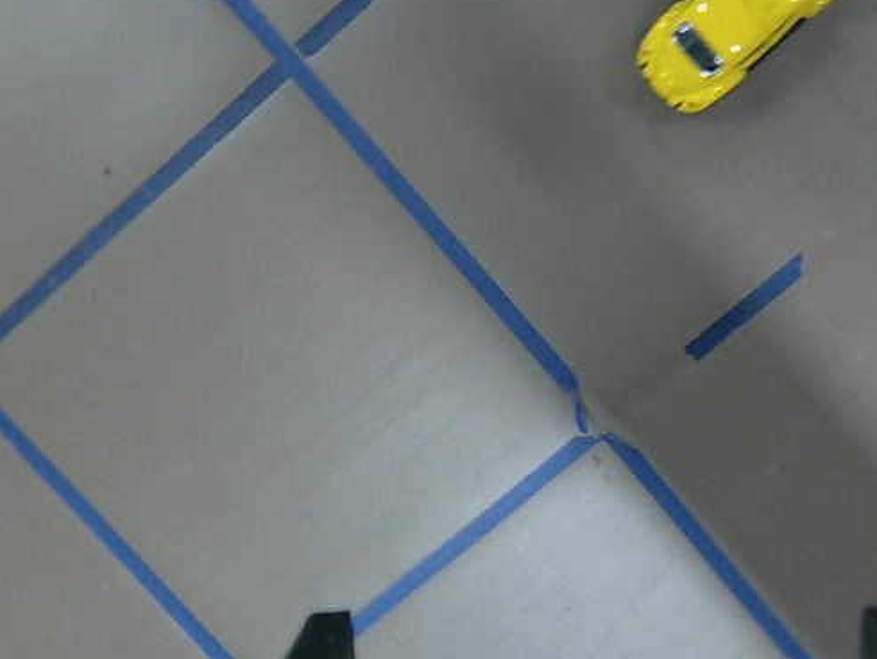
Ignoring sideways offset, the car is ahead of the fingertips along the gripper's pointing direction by nine inches.
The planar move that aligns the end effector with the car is three inches to the right and seven inches up.
